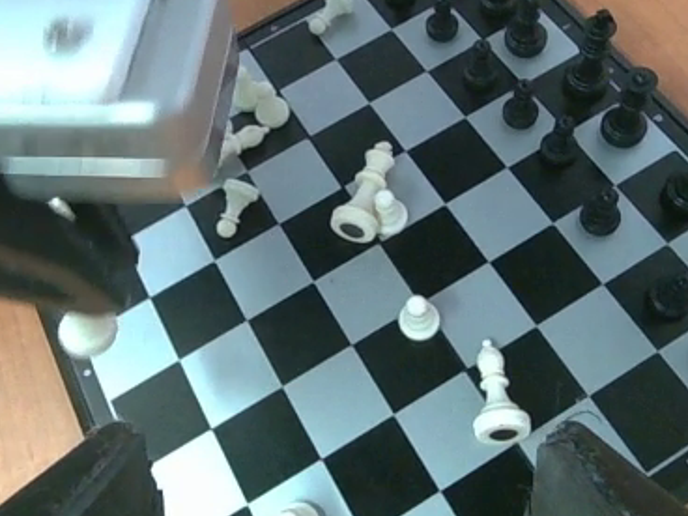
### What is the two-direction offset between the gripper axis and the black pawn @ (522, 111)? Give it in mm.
The gripper should go 77 mm right and 30 mm down.

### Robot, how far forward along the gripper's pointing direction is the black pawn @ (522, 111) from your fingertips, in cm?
23.4 cm ahead.

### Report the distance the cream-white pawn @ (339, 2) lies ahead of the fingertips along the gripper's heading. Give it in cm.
29.4 cm along the approach axis.

